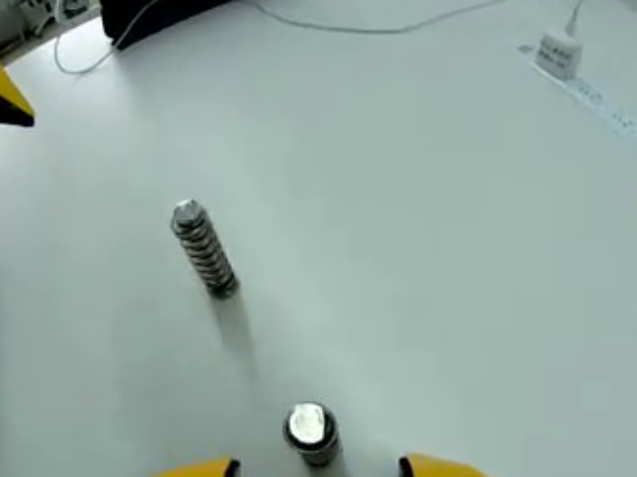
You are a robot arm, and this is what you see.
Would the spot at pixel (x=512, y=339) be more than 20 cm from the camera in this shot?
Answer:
No
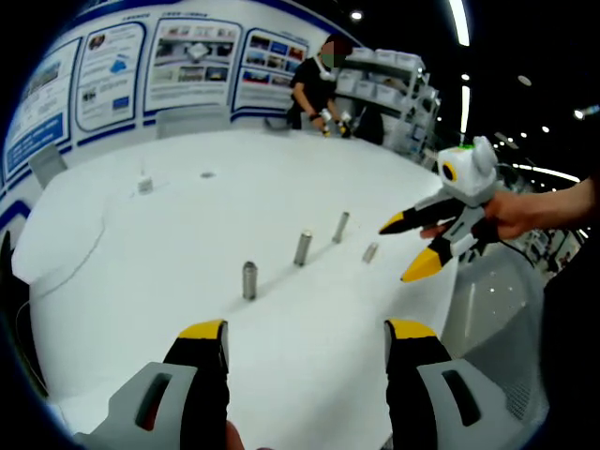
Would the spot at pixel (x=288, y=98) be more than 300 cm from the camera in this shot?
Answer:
No
